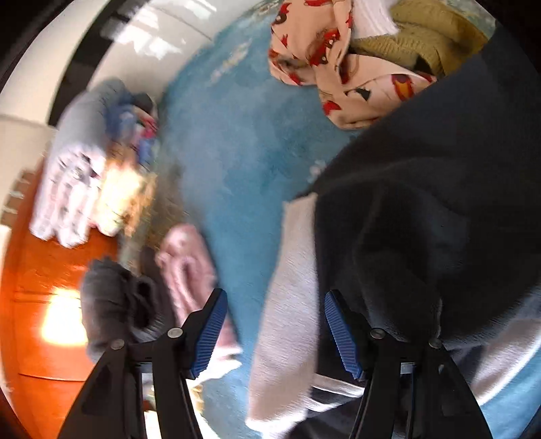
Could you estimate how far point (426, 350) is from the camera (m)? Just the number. 0.052
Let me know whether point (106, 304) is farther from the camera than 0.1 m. yes
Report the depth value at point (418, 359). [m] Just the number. 0.050
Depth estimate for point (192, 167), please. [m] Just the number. 0.341
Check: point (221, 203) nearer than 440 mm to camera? yes
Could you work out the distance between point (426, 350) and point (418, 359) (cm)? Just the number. 0.5
